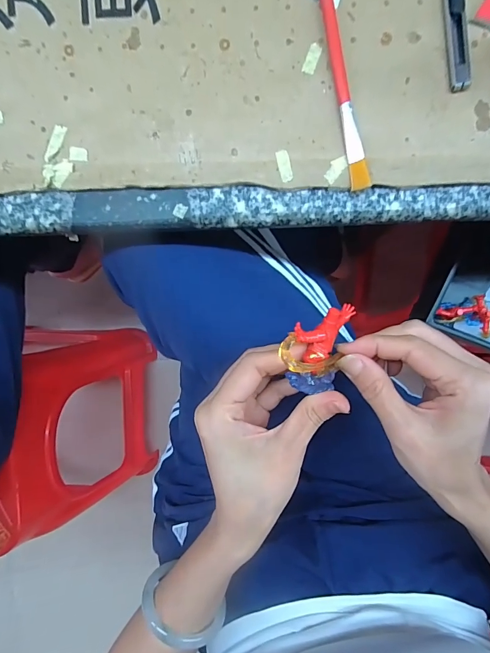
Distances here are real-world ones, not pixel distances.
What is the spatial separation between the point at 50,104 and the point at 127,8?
76 millimetres

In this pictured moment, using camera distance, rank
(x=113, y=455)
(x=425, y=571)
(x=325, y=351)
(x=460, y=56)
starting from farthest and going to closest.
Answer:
(x=113, y=455), (x=425, y=571), (x=460, y=56), (x=325, y=351)

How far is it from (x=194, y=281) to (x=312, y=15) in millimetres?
187

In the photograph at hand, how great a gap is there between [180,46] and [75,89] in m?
0.072

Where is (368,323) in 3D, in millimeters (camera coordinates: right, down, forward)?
(290, 6, 832)

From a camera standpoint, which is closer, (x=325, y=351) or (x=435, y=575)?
(x=325, y=351)

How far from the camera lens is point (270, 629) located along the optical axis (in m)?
0.279

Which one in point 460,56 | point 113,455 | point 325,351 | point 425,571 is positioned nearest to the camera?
point 325,351

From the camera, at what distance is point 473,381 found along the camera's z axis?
0.610 feet

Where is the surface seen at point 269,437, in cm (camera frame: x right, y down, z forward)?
(1.6, 6.9, 21.0)

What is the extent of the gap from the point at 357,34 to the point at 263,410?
24.6cm

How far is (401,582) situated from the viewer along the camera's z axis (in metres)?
0.269

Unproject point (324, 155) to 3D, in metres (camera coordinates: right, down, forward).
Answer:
(0.054, -0.106, 0.253)

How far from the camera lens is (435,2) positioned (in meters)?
0.247

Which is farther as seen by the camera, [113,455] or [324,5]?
[113,455]

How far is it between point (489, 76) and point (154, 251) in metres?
0.254

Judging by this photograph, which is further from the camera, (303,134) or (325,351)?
(303,134)

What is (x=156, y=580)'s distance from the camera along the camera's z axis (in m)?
0.267

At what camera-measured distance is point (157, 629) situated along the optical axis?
0.783 feet

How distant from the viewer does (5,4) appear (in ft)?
0.893

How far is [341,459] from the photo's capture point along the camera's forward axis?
0.337 meters

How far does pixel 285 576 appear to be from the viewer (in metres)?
0.283

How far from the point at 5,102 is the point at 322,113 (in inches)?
8.07
